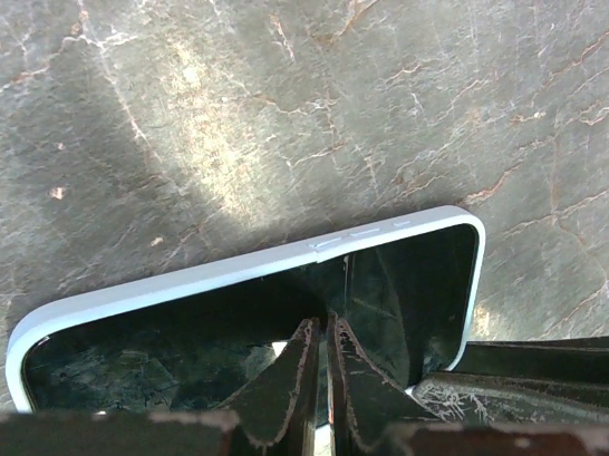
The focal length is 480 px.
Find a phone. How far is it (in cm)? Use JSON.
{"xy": [151, 345], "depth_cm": 13.1}
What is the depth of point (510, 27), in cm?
15.4
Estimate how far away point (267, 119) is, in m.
0.128
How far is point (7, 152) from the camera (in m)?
0.102
